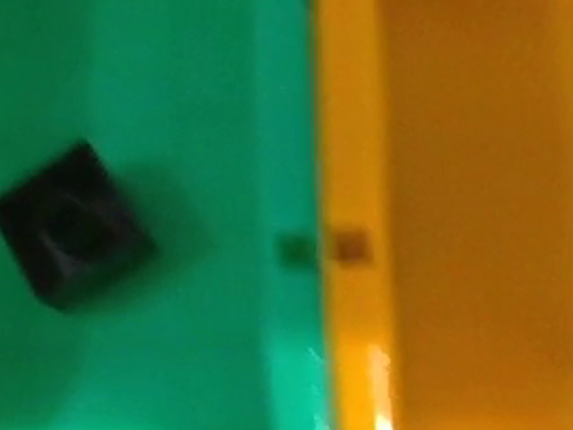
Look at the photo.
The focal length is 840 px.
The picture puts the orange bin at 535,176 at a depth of 22.1 centimeters.
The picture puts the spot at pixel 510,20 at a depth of 23.2 centimeters.
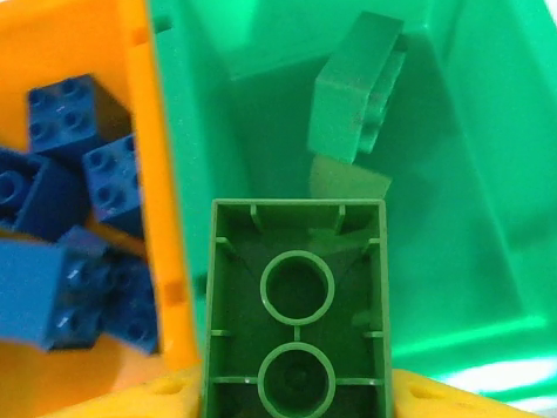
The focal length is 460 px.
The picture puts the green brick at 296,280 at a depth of 8.8 centimeters.
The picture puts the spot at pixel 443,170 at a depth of 20.2 centimeters.
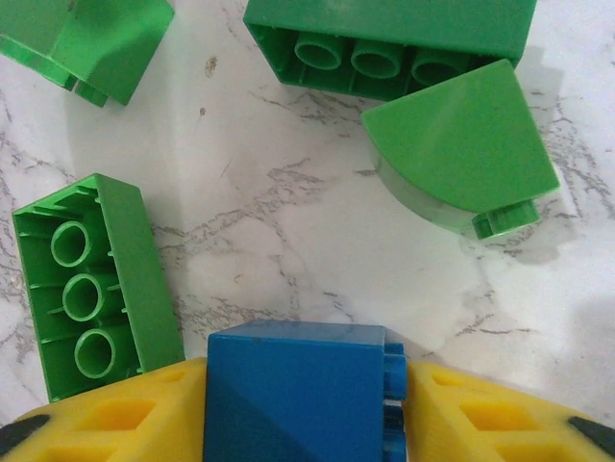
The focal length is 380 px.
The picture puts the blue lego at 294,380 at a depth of 7.9 centimeters.
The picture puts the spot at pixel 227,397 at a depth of 8.1 centimeters.
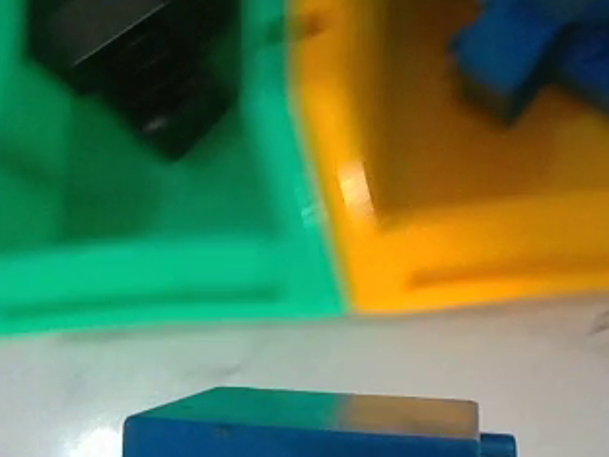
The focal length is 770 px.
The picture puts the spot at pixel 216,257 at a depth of 20.0 centimeters.
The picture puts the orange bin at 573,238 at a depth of 17.4 centimeters.
